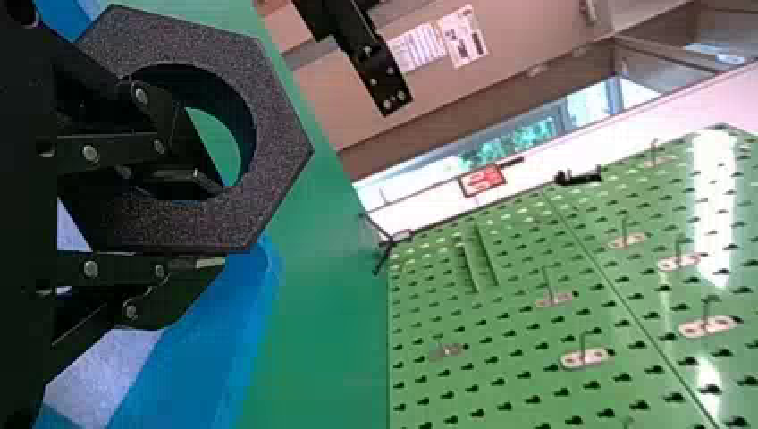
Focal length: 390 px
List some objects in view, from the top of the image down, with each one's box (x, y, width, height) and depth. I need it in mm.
1. blue mat: [36, 0, 245, 429], 282 mm
2. green metal pegboard: [390, 129, 368, 300], 752 mm
3. red and white sign: [458, 164, 48, 34], 1595 mm
4. metal pegboard hook: [536, 266, 38, 41], 818 mm
5. metal pegboard hook: [701, 295, 19, 36], 677 mm
6. metal pegboard hook: [427, 340, 38, 21], 831 mm

